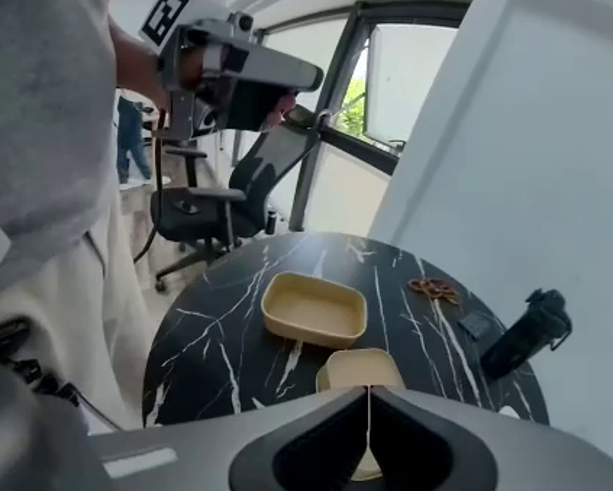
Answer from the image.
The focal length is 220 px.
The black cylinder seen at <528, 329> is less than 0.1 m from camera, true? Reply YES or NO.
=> NO.
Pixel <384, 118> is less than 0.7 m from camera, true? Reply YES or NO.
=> NO.
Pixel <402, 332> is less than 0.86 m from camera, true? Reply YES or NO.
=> YES.
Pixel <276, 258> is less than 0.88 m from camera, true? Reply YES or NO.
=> YES.
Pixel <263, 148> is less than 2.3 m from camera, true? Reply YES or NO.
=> YES.
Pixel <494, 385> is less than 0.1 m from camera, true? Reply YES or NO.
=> NO.
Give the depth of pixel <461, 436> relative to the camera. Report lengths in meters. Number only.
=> 0.041
